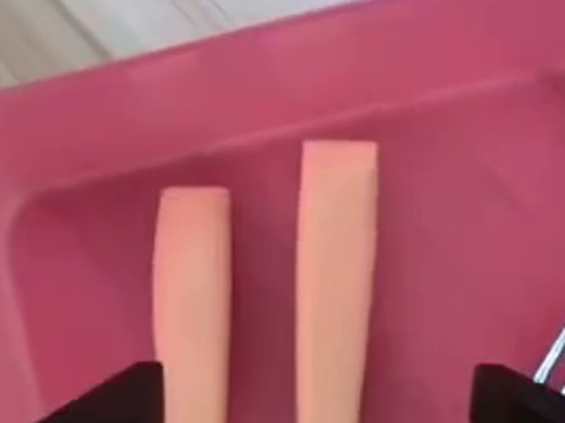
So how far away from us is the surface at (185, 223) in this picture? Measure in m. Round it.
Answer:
0.16m, roughly.
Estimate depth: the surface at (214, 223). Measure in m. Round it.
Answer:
Maybe 0.16m.
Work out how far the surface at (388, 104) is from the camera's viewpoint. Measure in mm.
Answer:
Somewhere near 180mm.
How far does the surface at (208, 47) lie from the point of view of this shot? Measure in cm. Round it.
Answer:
Maybe 19cm.
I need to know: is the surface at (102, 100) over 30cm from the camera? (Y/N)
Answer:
N
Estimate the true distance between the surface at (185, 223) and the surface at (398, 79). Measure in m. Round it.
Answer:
approx 0.07m
